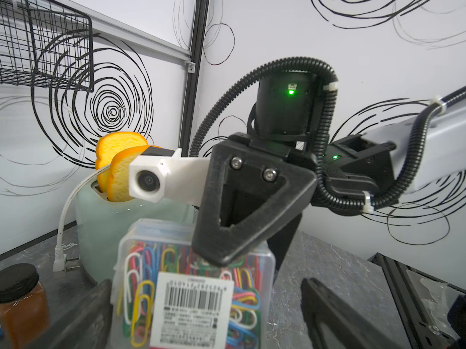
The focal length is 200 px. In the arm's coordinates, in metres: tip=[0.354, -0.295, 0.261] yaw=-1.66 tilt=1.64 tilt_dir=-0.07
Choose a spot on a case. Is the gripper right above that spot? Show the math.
Case: at (191, 290)
Spot straight below the gripper: (208, 287)
Gap right in the image ≈ -0.009 m
Gap up in the image ≈ -0.012 m
Image right, in the arm's axes = (cos(yaw), sin(yaw)) = (cos(-1.66), sin(-1.66)) = (-0.089, -0.996)
Image up, in the arm's axes = (-sin(yaw), cos(yaw)) = (0.996, -0.089)
Move = gap right × image right + gap up × image up = -0.009 × (-0.089, -0.996) + (-0.012) × (0.996, -0.089) = (-0.011, 0.010) m
New position = tip + move = (0.354, -0.295) + (-0.011, 0.010) = (0.343, -0.285) m
Length of the move = √((-0.011)² + 0.010²) = 0.015 m
Lined up (within 0.02 m)? 0.015 < 0.02, so yes
